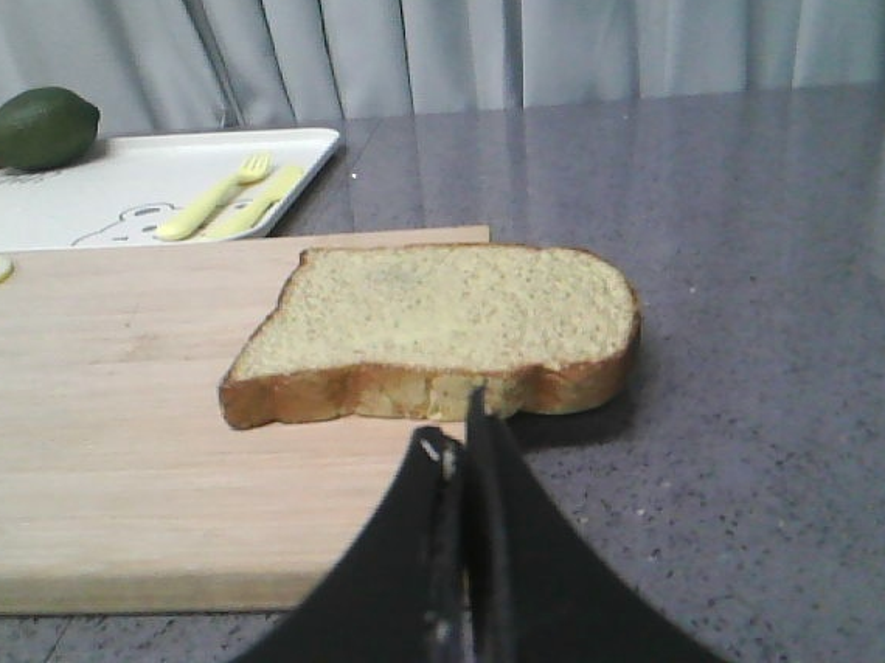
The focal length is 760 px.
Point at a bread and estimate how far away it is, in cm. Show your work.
Position in the image: (374, 333)
Edges: (248, 339), (639, 325)
Size in pixels = √((639 - 248)² + (339 - 325)²) = 391 px
Actual size ≈ 14.0 cm
Depth = focal length · actual size / size in pixels = 760 · 14.0 / 391 = 27.2 cm
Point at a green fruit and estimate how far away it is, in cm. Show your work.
Position in the image: (42, 128)
Edges: (43, 87), (43, 170)
Size in pixels = 170 - 87 = 83 px
Actual size ≈ 6.7 cm
Depth = focal length · actual size / size in pixels = 760 · 6.7 / 83 = 61.3 cm
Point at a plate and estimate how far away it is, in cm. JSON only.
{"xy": [104, 201], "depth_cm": 55.4}
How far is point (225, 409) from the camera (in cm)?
25.3
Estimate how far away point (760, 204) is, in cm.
45.5
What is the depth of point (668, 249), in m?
0.404
